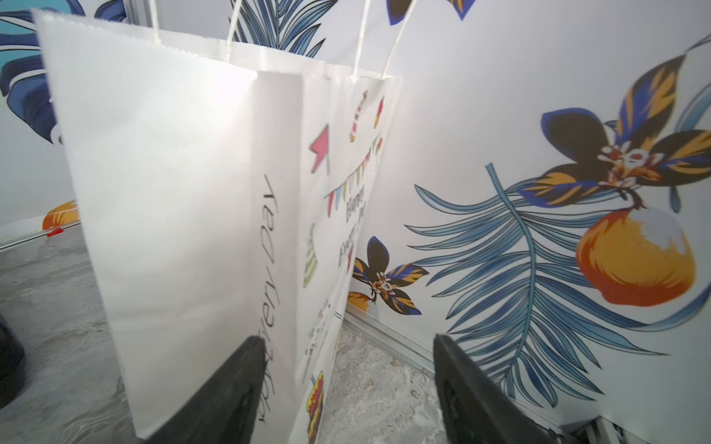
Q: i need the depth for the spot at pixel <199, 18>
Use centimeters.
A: I'd say 38.2 centimeters.
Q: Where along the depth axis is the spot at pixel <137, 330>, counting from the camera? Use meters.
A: Roughly 0.131 meters from the viewpoint.
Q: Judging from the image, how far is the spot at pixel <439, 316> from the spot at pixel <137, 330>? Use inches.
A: About 12.6 inches, straight-line.
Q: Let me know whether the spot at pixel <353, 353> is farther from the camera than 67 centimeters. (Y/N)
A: N
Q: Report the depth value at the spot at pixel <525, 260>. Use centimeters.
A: Maybe 26.0 centimeters.
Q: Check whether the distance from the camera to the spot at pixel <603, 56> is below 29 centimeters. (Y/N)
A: Y
